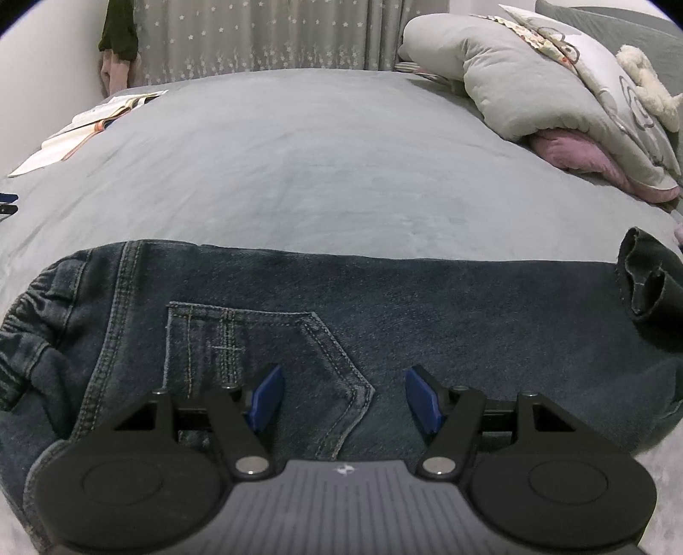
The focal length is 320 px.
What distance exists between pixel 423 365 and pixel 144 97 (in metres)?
1.26

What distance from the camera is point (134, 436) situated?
6.1cm

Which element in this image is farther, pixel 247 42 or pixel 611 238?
pixel 247 42

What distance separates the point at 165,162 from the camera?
0.39 metres

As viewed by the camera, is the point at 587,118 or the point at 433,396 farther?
the point at 587,118

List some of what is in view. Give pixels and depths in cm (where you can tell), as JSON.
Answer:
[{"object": "plush toy", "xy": [644, 81]}, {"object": "grey bed", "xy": [298, 162], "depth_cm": 37.8}, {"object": "open book", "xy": [89, 127]}]

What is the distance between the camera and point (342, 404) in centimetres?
15.1

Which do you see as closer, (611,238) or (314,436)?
(314,436)

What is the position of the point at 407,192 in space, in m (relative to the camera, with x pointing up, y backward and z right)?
(0.117, -0.337, 0.071)

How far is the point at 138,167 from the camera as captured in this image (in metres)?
0.39

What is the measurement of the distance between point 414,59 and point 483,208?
94.9 cm

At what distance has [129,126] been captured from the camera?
0.59 meters

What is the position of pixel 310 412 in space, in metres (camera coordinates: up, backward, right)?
(-0.056, -0.148, -0.016)

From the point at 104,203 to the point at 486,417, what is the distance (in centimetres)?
45.6

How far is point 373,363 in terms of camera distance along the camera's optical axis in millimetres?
166

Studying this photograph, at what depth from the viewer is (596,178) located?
486mm

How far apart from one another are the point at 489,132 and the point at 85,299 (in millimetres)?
745

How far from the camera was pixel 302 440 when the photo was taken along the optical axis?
0.14m
